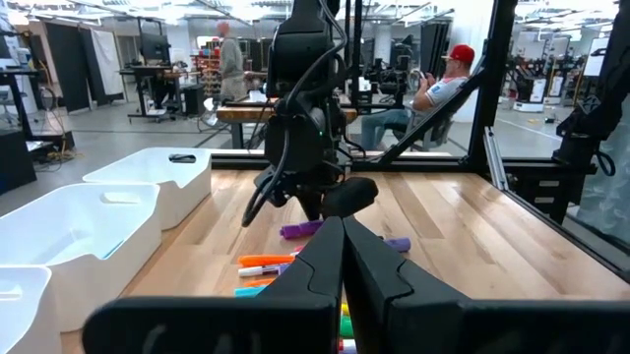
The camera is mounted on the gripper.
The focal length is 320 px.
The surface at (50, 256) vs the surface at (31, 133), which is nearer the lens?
surface at (50, 256)
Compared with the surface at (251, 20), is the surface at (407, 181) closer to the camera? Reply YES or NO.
YES.
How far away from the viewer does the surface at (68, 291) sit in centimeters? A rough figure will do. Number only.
29
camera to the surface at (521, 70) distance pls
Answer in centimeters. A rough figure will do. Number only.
422
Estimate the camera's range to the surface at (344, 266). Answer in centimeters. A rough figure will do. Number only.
8
